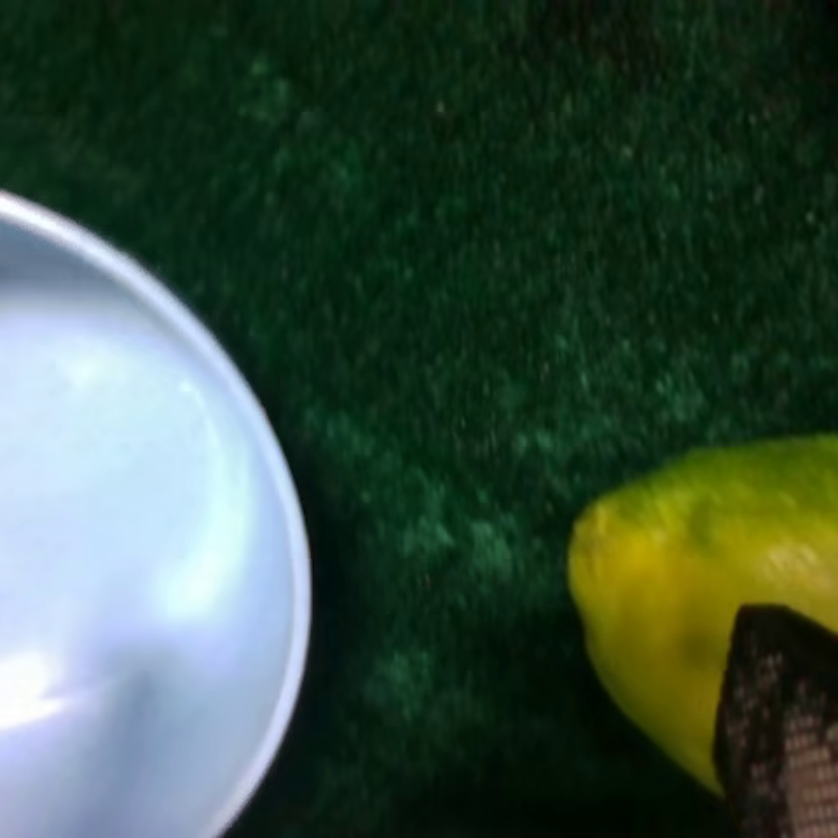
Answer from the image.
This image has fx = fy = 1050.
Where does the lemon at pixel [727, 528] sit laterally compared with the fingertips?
Right: 0.061 m
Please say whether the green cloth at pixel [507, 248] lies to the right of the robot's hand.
Yes
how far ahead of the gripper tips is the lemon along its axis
0.037 m
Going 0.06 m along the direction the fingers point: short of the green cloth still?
Yes
